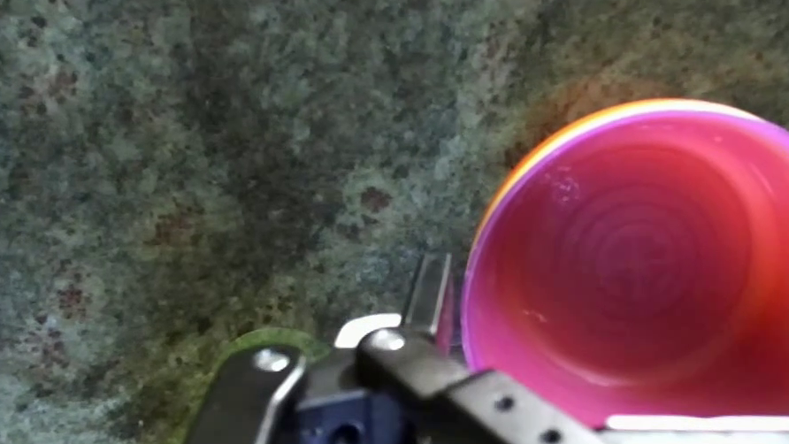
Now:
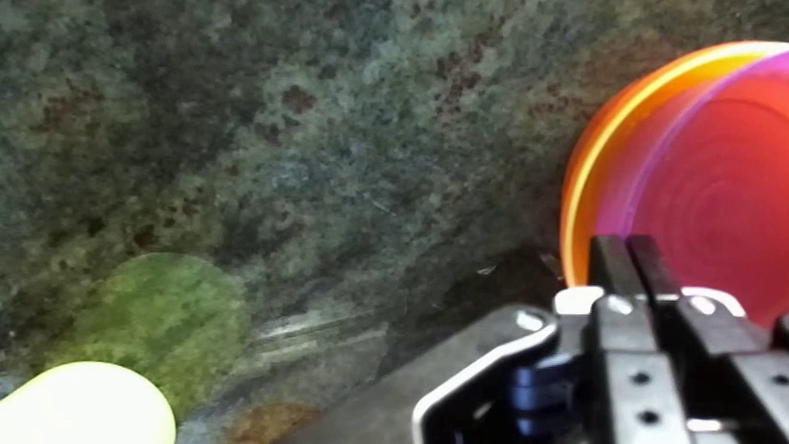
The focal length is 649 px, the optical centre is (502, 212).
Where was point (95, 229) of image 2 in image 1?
[204, 328]
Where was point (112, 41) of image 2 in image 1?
[208, 161]
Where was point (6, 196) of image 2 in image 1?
[129, 303]
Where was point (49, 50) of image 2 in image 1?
[156, 174]
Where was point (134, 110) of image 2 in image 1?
[230, 220]
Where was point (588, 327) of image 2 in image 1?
on the gripper
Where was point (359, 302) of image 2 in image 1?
hidden
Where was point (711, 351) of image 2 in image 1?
on the gripper
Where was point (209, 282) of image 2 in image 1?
hidden
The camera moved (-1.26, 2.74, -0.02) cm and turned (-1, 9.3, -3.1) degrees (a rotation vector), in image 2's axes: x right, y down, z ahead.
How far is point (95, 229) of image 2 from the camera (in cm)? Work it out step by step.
Same point in image 1: (204, 328)
Lens distortion: small
Without the rotation = (204, 328) rotated by (1, -9.3, 3.1) degrees = (60, 306)
Disparity in y = 306 - 229 = 77 px
Pixels from centre = 306 - 212 = 94 px
Depth = (focal length * move down - pixels from centre * move ahead) / disparity = (649 * 2.74 - 94 * (-0.02)) / 77 = (1778.26 - (-1.88)) / 77 = 1780.14 / 77 = 23.1 cm
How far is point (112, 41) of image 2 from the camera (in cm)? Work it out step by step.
Same point in image 1: (208, 161)
Lens distortion: small
Without the rotation = (208, 161) rotated by (1, -9.3, 3.1) degrees = (73, 124)
Disparity in y = 124 - 41 = 83 px
Pixels from centre = 124 - 212 = -88 px
Depth = (focal length * move down - pixels from centre * move ahead) / disparity = (649 * 2.74 - (-88) * (-0.02)) / 83 = (1778.26 - 1.76) / 83 = 1776.5 / 83 = 21.4 cm
